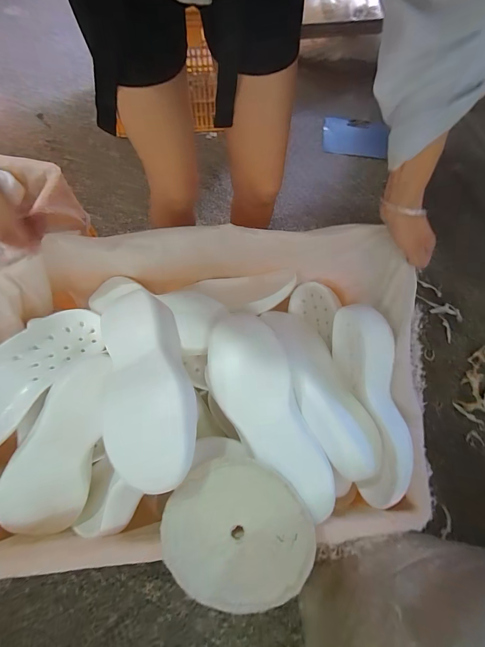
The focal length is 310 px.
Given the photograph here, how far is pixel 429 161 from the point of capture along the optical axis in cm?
35.3

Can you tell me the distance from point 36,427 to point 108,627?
0.558m

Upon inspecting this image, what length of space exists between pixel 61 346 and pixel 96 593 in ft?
1.971

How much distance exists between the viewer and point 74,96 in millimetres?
1362

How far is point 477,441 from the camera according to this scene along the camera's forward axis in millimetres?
802

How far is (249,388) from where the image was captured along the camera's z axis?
0.419 meters

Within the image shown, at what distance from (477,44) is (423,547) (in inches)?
30.40

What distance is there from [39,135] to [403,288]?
5.274ft

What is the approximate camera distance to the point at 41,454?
0.434 m

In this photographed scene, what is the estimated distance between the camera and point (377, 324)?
1.522 feet

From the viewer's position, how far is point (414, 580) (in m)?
0.530

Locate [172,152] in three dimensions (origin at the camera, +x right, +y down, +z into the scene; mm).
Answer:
(-111, -269, 485)

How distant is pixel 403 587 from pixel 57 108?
6.431 feet

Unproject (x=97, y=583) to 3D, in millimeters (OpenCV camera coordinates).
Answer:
(-328, 588, 694)

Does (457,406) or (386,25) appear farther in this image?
(457,406)

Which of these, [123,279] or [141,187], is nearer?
[123,279]

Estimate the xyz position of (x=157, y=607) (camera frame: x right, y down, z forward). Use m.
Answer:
(-0.187, 0.626, 0.675)

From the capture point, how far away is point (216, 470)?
0.406 m

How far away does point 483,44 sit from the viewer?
0.898 ft

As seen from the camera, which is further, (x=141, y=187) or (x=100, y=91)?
(x=141, y=187)

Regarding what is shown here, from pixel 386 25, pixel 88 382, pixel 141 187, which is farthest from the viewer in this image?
pixel 141 187

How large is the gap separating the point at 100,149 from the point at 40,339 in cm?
109.5

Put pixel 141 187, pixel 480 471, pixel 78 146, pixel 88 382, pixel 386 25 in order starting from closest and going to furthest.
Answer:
1. pixel 386 25
2. pixel 88 382
3. pixel 480 471
4. pixel 141 187
5. pixel 78 146
